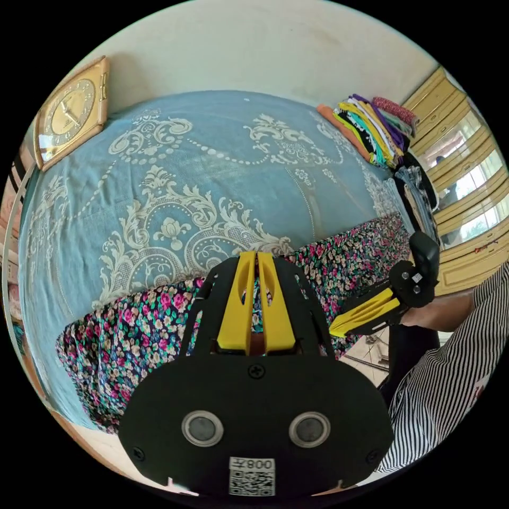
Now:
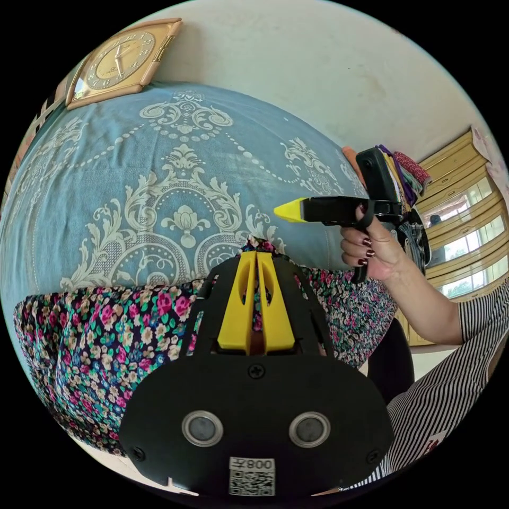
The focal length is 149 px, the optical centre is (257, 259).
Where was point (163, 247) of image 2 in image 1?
[159, 255]
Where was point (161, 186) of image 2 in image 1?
[145, 208]
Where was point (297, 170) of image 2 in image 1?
[265, 147]
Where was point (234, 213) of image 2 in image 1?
[208, 210]
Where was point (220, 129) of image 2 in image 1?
[182, 137]
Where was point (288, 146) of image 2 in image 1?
[253, 126]
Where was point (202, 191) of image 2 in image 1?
[178, 200]
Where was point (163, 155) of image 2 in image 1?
[139, 182]
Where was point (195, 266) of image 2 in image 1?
[186, 262]
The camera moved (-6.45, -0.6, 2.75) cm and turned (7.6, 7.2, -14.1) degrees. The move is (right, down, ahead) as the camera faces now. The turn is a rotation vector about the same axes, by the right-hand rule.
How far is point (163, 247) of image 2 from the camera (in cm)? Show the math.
Same point in image 1: (159, 255)
Lens distortion: too large to triangulate
Depth by eye ≈ 17.0 cm
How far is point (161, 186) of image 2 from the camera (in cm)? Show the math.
Same point in image 1: (145, 208)
Lens distortion: too large to triangulate
Depth by eye ≈ 18.6 cm
